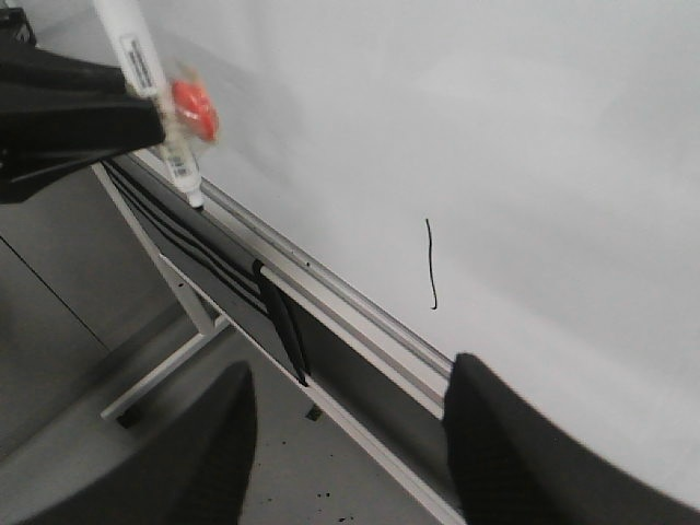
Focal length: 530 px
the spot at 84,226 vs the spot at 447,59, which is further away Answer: The spot at 84,226.
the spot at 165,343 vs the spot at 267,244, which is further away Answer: The spot at 165,343.
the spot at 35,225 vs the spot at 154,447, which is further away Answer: The spot at 35,225.
